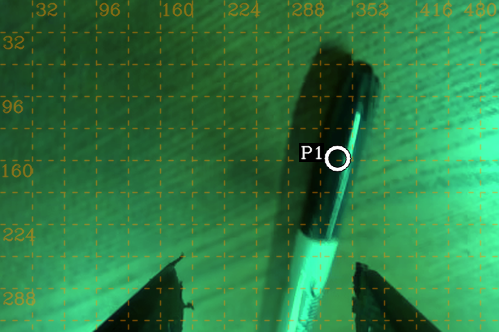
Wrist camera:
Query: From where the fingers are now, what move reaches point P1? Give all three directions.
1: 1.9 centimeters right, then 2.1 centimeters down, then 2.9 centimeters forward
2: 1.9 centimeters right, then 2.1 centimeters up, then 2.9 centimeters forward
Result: 2: 1.9 centimeters right, then 2.1 centimeters up, then 2.9 centimeters forward
